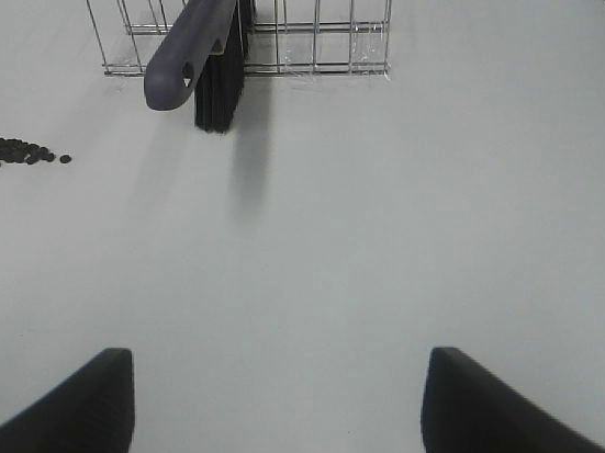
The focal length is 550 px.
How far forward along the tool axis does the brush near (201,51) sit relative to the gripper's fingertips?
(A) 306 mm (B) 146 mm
A
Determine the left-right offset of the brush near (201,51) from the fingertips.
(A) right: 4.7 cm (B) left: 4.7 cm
B
